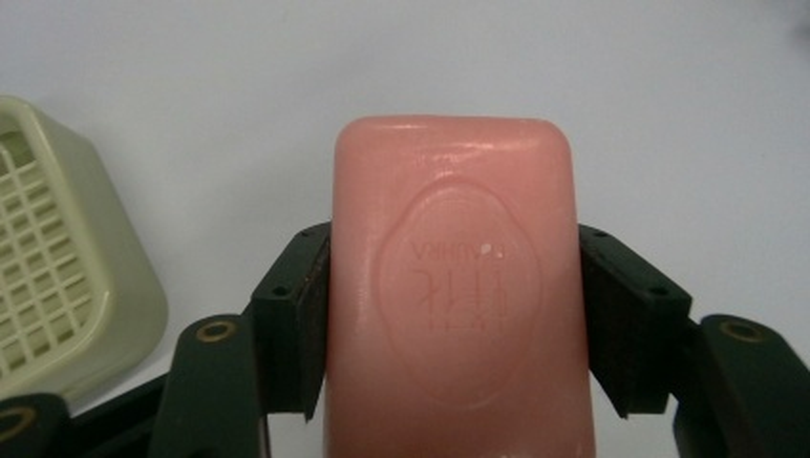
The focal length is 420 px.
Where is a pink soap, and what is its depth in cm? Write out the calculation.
Location: (457, 359)
Edges: (331, 287), (579, 287)
Span in pixels = 579 - 331 = 248 px
Actual span ≈ 4.9 cm
Distance = focal length * actual span / span in pixels = 420 * 4.9 / 248 = 8.3 cm
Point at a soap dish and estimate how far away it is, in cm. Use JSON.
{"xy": [77, 247], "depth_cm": 14.9}
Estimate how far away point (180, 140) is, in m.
0.201
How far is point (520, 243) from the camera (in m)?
0.081
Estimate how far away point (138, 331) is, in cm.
15.6
